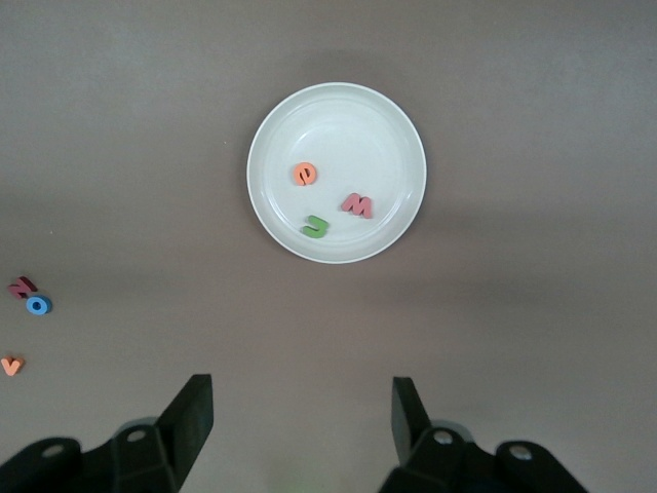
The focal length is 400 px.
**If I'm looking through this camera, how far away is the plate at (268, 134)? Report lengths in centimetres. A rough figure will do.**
43 centimetres.

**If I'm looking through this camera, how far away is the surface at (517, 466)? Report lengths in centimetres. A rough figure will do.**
10 centimetres.

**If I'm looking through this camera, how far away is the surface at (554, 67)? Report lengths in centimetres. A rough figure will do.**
43 centimetres.

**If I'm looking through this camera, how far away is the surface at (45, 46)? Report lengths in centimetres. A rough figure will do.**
42 centimetres.

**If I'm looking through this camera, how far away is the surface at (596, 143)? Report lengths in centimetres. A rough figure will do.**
46 centimetres.

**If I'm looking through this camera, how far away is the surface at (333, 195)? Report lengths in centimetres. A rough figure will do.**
47 centimetres.

